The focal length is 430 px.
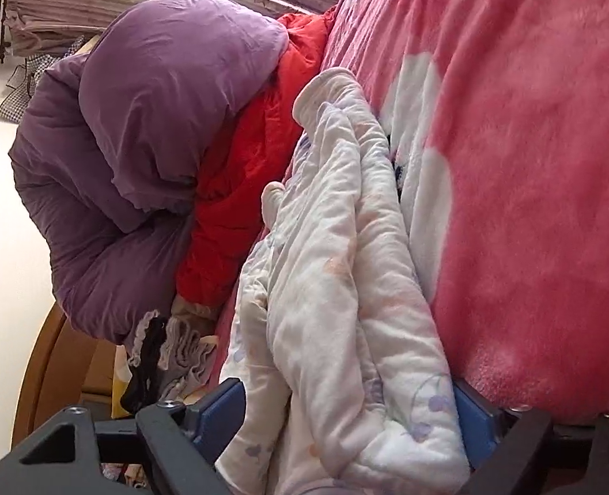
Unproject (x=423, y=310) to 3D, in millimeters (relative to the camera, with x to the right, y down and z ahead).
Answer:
(40, 21, 139)

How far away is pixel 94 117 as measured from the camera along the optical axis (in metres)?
0.717

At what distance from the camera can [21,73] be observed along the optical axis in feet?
6.673

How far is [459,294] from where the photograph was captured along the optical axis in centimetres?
14.4

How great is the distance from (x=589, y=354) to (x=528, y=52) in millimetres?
119

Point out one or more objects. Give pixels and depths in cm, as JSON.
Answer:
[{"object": "wooden headboard", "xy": [55, 358], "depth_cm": 131.5}, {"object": "red quilt", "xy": [239, 196], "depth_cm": 69.0}, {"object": "blanket", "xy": [608, 185], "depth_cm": 9.2}, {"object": "purple duvet", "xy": [147, 127], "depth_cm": 67.5}]

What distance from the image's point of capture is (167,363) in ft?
2.163

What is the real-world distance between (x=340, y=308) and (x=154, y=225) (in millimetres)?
896

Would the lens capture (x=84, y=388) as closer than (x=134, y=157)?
No

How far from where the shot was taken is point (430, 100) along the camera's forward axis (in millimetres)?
220

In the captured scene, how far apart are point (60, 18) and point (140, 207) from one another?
2035mm

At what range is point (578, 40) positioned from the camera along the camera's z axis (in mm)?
113

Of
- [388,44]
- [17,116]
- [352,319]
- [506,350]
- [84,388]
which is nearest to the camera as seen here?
[506,350]

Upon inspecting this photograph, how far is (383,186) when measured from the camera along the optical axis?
193mm

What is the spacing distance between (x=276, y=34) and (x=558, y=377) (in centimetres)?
85.7

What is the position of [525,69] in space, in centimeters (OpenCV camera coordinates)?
(8.3, -7.1, 14.0)

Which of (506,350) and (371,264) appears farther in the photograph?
(371,264)

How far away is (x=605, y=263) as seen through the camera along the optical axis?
89 mm
